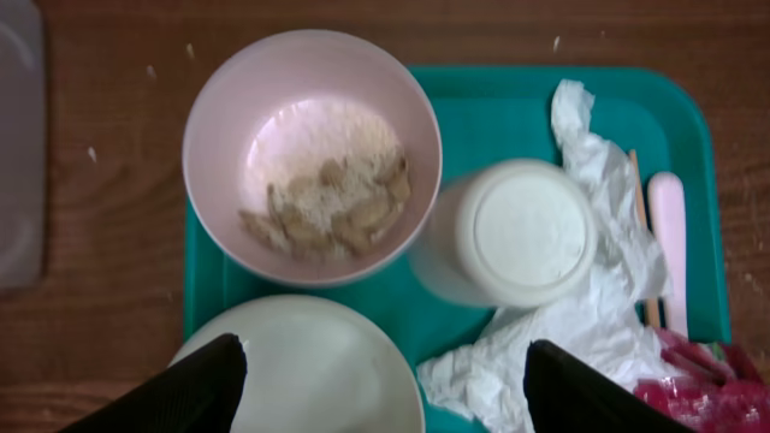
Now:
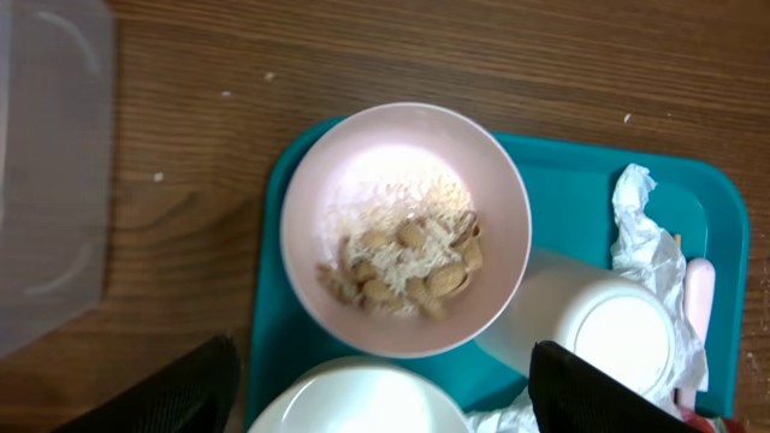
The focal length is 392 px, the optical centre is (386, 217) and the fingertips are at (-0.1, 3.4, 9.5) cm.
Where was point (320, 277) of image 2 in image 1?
[244, 223]
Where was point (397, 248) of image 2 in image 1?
[320, 188]
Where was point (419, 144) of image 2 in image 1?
[336, 91]
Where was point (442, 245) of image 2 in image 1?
[363, 179]
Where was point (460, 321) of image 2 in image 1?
[387, 245]
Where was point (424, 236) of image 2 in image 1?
[344, 172]
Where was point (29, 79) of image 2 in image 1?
out of view
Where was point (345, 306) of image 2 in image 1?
[273, 251]
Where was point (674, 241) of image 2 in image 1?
[625, 154]
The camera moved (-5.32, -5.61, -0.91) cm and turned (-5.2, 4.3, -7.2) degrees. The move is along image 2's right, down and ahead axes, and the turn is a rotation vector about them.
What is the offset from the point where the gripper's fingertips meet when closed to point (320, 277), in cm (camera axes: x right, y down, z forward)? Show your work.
Match in image 1: (244, 223)
Lens distortion: small
With the camera's turn undone = (244, 223) rotated by (5.2, -4.3, 7.2) degrees = (212, 167)
Parallax in y = 167 − 277 = -110 px
Pixels from centre = 167 − 217 = -50 px
Depth = (focal length × move down − pixels from centre × move ahead) / parallax = (392 × (-5.61) − (-50) × (-0.91)) / (-110) = (-2199.12 − 45.5) / (-110) = -2244.62 / (-110) = 20.4 cm
Right of the camera = (x − centre x) × depth / focal length = (320 − 386) × 20.4 / 392 = -3.4 cm
Down from the camera = (y − centre y) × depth / focal length = (277 − 217) × 20.4 / 392 = 3.1 cm
From the fingertips = (right, down, depth) − fingertips = (-3.4, 3.1, 20.4) − (-0.1, 3.4, 9.5) = (-3.3, -0.3, 10.9) cm
Would closing now pinch that exact spot? no
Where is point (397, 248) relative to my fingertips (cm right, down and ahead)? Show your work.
Match in image 1: (320, 188)
Lens distortion: small
With the camera's turn undone = (320, 188) rotated by (5.2, -4.3, 7.2) degrees = (295, 141)
Parallax in y = 141 − 248 = -107 px
Pixels from centre = 141 − 217 = -76 px
Depth = (focal length × move down − pixels from centre × move ahead) / parallax = (392 × (-5.61) − (-76) × (-0.91)) / (-107) = (-2199.12 − 69.16) / (-107) = -2268.28 / (-107) = 21.2 cm
Right of the camera = (x − centre x) × depth / focal length = (397 − 386) × 21.2 / 392 = 0.6 cm
Down from the camera = (y − centre y) × depth / focal length = (248 − 217) × 21.2 / 392 = 1.7 cm
From the fingertips = (right, down, depth) − fingertips = (0.6, 1.7, 21.2) − (-0.1, 3.4, 9.5) = (0.7, -1.7, 11.7) cm
Would closing now pinch that exact spot? no
